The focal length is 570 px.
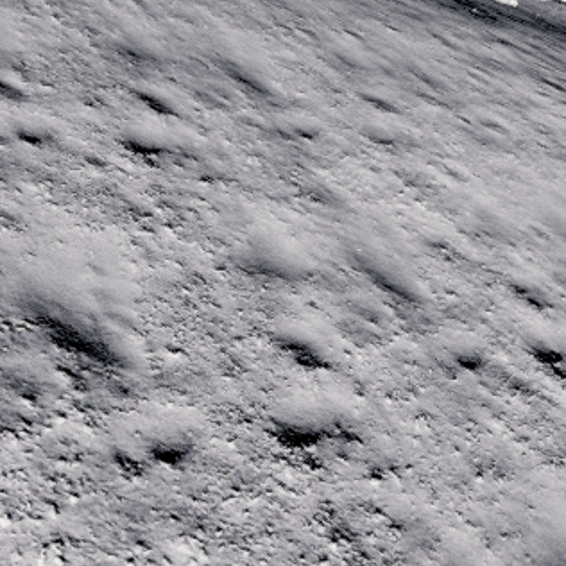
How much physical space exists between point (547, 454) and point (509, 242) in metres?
3.57

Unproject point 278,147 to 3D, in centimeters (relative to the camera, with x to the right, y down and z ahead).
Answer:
(-14, -186, 867)

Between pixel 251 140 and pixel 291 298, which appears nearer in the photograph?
pixel 291 298

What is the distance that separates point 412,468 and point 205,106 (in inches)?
223

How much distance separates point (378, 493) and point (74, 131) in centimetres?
541

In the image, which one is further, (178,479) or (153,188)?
(153,188)

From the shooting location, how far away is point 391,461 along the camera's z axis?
5944 mm

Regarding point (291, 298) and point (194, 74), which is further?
point (194, 74)

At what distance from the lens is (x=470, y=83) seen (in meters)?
12.8

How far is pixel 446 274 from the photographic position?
841 centimetres

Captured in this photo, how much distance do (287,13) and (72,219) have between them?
743 centimetres

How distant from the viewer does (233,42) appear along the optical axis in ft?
33.5

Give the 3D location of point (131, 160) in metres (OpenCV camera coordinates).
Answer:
(-1.89, -1.47, 7.11)

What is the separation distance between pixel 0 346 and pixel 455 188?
748 cm

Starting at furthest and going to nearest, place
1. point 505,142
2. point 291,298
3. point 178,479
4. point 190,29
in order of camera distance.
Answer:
point 505,142 > point 190,29 > point 291,298 > point 178,479

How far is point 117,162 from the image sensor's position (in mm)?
6975

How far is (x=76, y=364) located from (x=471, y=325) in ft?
17.1

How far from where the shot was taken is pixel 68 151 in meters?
6.73

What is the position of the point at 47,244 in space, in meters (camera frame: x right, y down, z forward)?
(-2.44, -0.39, 5.70)

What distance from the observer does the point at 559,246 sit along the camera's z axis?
1005cm

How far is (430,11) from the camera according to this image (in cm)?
1495

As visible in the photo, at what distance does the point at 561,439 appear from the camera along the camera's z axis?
7293 mm

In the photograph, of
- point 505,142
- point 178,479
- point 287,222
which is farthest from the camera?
point 505,142
